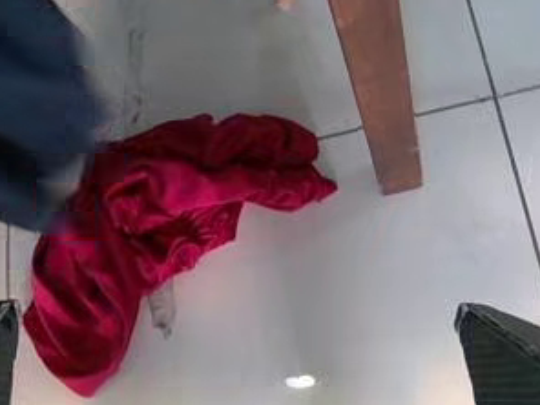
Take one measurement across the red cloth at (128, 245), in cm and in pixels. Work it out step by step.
True span ≈ 38.0 cm
Opposite edges: (27, 331), (279, 118)
Span in pixels = √((279 − 27)² + (331 − 118)²) = 330 px
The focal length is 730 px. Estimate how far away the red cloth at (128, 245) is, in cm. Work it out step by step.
Depth = focal length × true span / span in pixels = 730 × 38.0 / 330 = 84.1 cm
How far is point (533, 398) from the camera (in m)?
0.089
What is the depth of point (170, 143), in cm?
81.9
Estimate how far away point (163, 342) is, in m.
0.802
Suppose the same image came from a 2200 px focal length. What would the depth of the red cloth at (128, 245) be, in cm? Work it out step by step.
Depth = focal length × true span / span in pixels = 2200 × 38.0 / 330 = 253.3 cm
